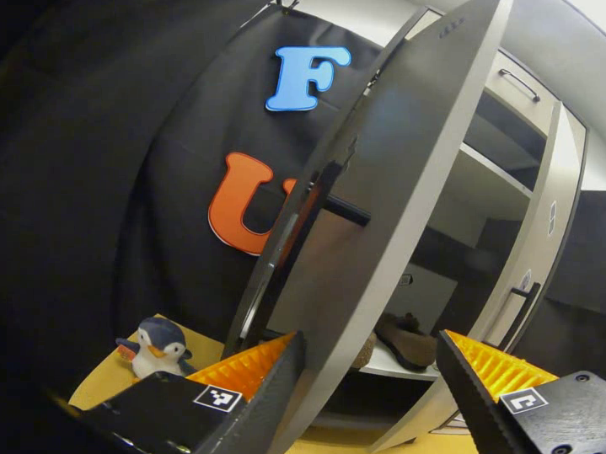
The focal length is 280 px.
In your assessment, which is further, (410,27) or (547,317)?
(547,317)

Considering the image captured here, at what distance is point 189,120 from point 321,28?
614 mm

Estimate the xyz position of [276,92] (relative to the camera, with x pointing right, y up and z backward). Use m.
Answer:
(-0.116, 0.492, -0.789)

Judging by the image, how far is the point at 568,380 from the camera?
0.143 ft

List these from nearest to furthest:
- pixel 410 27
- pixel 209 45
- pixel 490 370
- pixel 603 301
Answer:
pixel 490 370 < pixel 410 27 < pixel 603 301 < pixel 209 45

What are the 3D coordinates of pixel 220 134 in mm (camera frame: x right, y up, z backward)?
(-278, 318, -783)

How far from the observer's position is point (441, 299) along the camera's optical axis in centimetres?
65.9

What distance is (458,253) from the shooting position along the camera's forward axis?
0.65 m

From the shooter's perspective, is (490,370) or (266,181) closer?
(490,370)

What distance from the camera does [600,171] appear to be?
33.40 inches

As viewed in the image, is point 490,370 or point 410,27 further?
point 410,27

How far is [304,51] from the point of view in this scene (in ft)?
2.55

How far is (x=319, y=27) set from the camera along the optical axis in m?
0.76

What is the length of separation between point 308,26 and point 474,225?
3.306 ft

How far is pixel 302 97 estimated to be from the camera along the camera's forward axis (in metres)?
0.79

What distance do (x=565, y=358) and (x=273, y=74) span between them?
1.42m

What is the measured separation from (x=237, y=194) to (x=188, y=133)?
289 mm

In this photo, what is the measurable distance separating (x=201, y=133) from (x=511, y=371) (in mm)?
911

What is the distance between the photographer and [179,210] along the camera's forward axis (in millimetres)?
796

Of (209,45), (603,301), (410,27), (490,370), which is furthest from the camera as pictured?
(209,45)

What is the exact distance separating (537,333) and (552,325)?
5.8 centimetres

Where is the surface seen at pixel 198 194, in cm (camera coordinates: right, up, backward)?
(-33.2, 10.9, -79.4)

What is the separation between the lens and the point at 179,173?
30.86 inches
